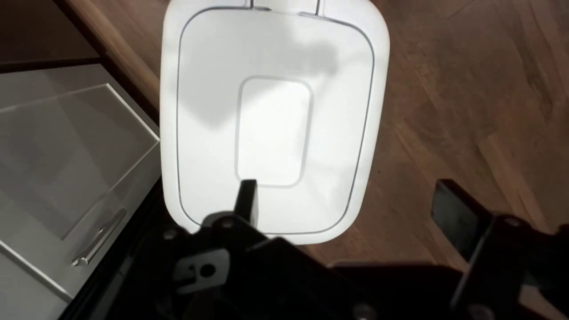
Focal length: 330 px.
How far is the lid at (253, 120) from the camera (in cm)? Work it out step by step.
True size: about 26.9 cm
Endpoints: (175, 117), (366, 126)
Apparent size = sqrt((366 - 175)^2 + (126 - 117)^2) = 191 px
Depth = focal length * true size / apparent size = 330 * 26.9 / 191 = 46.5 cm
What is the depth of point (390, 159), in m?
1.146
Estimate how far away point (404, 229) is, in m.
1.249
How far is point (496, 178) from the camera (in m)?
1.212
